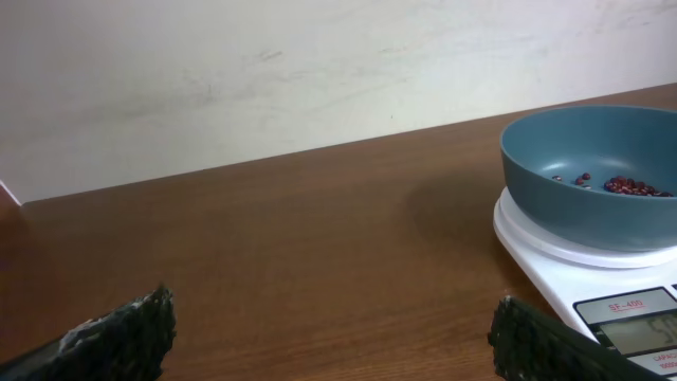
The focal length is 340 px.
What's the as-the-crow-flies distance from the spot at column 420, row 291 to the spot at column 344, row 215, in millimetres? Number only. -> 152
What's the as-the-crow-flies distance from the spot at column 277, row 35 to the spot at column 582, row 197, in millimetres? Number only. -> 467
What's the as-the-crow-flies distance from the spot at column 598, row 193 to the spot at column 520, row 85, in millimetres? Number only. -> 447
